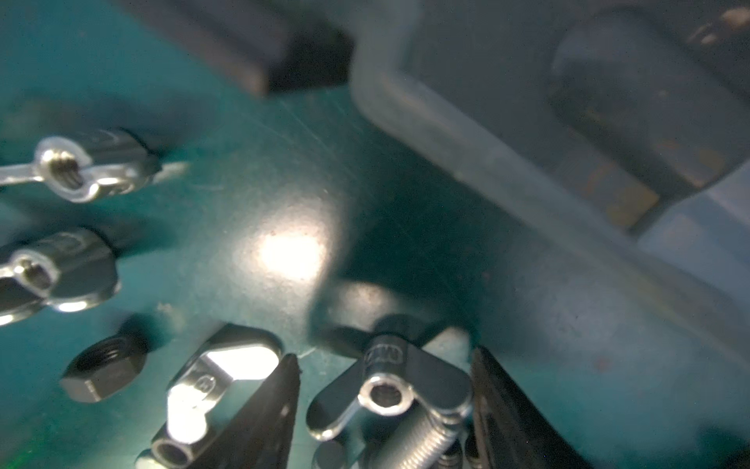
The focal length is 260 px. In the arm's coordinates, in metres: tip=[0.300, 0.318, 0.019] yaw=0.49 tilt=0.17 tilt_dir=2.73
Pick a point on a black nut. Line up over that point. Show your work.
Black nut: at (102, 375)
Spot straight below the gripper: (375, 375)
Error right in the picture ≈ -0.103 m
Error up in the picture ≈ -0.005 m
Picture right, in the arm's axes = (cos(yaw), sin(yaw)) = (cos(0.49), sin(0.49)) = (0.882, 0.471)
Picture up, in the arm's axes = (-sin(yaw), cos(yaw)) = (-0.471, 0.882)
Move = error right · picture right + error up · picture up = -0.103 · (0.882, 0.471) + (-0.005) · (-0.471, 0.882) = (-0.088, -0.053) m
Target = tip + move = (0.300, 0.318) + (-0.088, -0.053) = (0.212, 0.265) m
Length of the move = √((-0.088)² + (-0.053)²) = 0.103 m
Lined up before moving (within 0.02 m)? 0.103 ≥ 0.02, so no
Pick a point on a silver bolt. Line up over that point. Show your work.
Silver bolt: at (418, 446)
Spot straight below the gripper: (375, 375)
Error right in the picture ≈ 0.016 m
Error up in the picture ≈ -0.020 m
Picture right, in the arm's axes = (cos(yaw), sin(yaw)) = (cos(0.49), sin(0.49)) = (0.882, 0.471)
Picture up, in the arm's axes = (-sin(yaw), cos(yaw)) = (-0.471, 0.882)
Move = error right · picture right + error up · picture up = 0.016 · (0.882, 0.471) + (-0.020) · (-0.471, 0.882) = (0.024, -0.010) m
Target = tip + move = (0.300, 0.318) + (0.024, -0.010) = (0.324, 0.308) m
Length of the move = √(0.024² + (-0.010)²) = 0.026 m
Lined up before moving (within 0.02 m)? 0.026 ≥ 0.02, so no
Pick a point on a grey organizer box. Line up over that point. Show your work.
Grey organizer box: at (527, 171)
Spot straight below the gripper: (375, 375)
Error right in the picture ≈ 0.042 m
Error up in the picture ≈ 0.068 m
Picture right, in the arm's axes = (cos(yaw), sin(yaw)) = (cos(0.49), sin(0.49)) = (0.882, 0.471)
Picture up, in the arm's axes = (-sin(yaw), cos(yaw)) = (-0.471, 0.882)
Move = error right · picture right + error up · picture up = 0.042 · (0.882, 0.471) + 0.068 · (-0.471, 0.882) = (0.005, 0.080) m
Target = tip + move = (0.300, 0.318) + (0.005, 0.080) = (0.305, 0.398) m
Length of the move = √(0.005² + 0.080²) = 0.080 m
Lined up before moving (within 0.02 m)? 0.080 ≥ 0.02, so no
